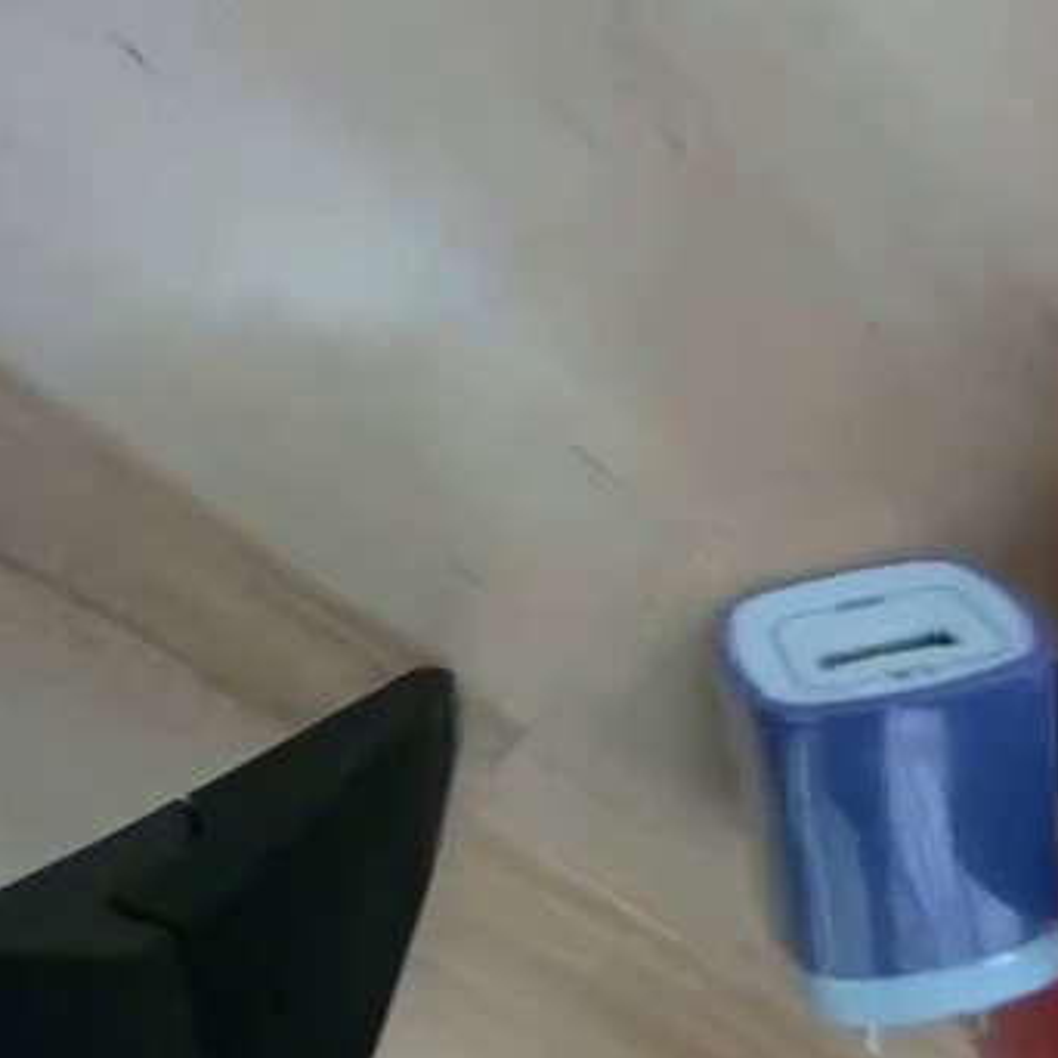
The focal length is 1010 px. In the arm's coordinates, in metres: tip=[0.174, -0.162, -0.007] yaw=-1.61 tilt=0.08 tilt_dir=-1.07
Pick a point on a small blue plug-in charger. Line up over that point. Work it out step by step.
Small blue plug-in charger: pixel (889, 663)
Spot straight below the gripper: (777, 721)
Error right in the image ≈ 0.007 m
Error up in the image ≈ 0.014 m
Image right, in the arm's axes = (cos(yaw), sin(yaw)) = (cos(-1.61), sin(-1.61)) = (-0.039, -0.999)
Image up, in the arm's axes = (-sin(yaw), cos(yaw)) = (0.999, -0.039)
Move = error right × image right + error up × image up = 0.007 × (-0.039, -0.999) + 0.014 × (0.999, -0.039) = (0.014, -0.008) m
New position = tip + move = (0.174, -0.162) + (0.014, -0.008) = (0.188, -0.170) m
Length of the move = √(0.014² + (-0.008)²) = 0.016 m
Lined up already (within 0.02 m)? 0.016 < 0.02, so yes
